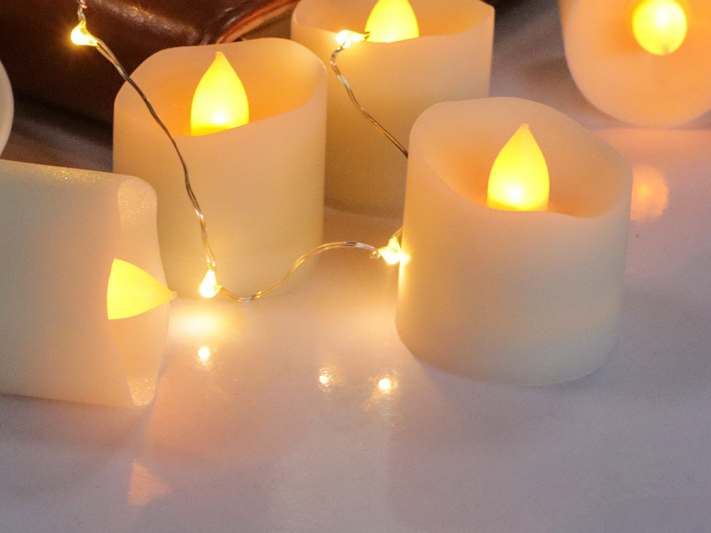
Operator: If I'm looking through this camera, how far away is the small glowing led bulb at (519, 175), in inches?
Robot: 13.5 in
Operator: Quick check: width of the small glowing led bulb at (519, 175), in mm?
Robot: 10 mm
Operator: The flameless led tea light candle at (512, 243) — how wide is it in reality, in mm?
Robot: 37 mm
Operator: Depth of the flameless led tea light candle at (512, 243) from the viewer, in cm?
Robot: 33.5 cm
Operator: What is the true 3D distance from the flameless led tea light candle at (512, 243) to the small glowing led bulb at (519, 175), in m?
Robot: 0.014 m
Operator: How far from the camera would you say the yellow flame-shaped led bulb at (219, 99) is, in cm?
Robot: 36.1 cm
